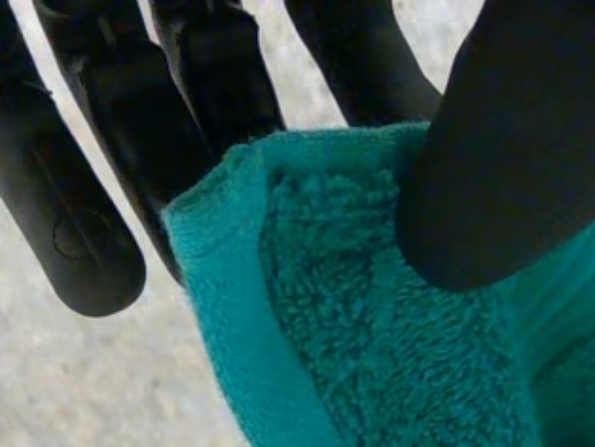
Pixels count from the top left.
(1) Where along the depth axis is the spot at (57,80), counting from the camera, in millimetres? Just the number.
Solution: 634
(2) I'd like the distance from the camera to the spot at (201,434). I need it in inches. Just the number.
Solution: 23.1
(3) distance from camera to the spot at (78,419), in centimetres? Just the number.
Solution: 56.8
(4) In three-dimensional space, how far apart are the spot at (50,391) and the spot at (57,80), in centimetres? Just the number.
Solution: 25.7
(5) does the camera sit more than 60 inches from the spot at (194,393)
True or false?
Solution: False
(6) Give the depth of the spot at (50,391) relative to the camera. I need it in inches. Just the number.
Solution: 22.4
